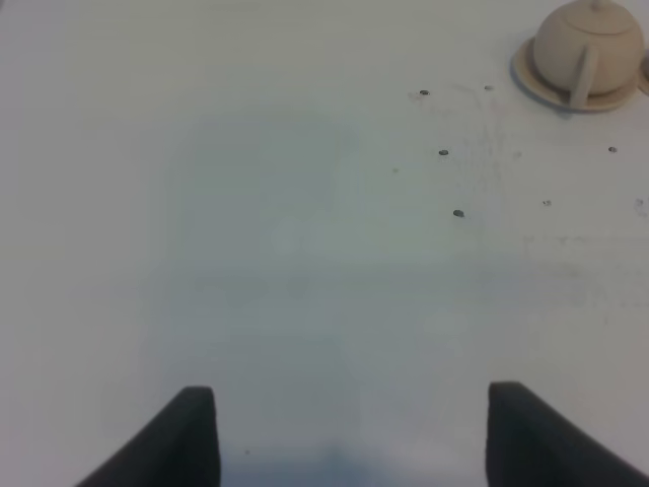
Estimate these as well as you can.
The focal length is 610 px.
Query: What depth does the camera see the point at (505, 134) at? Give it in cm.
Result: ~51.0 cm
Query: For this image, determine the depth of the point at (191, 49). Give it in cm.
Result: ~55.3 cm
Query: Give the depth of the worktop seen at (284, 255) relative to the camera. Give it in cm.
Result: ~42.7 cm
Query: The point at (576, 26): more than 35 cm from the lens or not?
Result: yes
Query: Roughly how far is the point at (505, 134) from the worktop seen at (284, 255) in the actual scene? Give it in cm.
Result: ~21.9 cm
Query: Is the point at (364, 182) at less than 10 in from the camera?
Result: no
